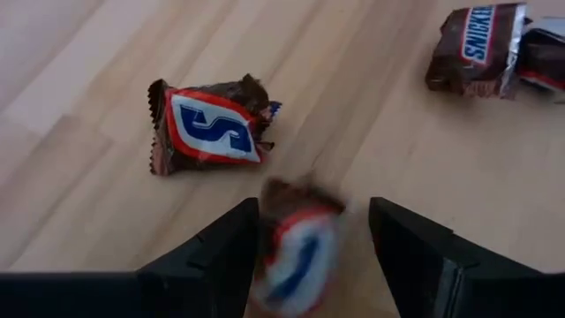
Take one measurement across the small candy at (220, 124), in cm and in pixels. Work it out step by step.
True span: about 4.4 cm
Endpoints: (154, 128), (271, 121)
Span in pixels = sqrt((271 - 154)^2 + (128 - 121)^2) = 117 px
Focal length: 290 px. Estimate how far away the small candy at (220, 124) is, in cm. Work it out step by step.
Depth = focal length * true span / span in pixels = 290 * 4.4 / 117 = 10.9 cm
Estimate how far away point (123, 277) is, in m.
0.036
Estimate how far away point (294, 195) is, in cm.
10.6
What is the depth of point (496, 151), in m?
0.120
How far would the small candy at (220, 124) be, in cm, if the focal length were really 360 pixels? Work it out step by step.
Depth = focal length * true span / span in pixels = 360 * 4.4 / 117 = 13.5 cm
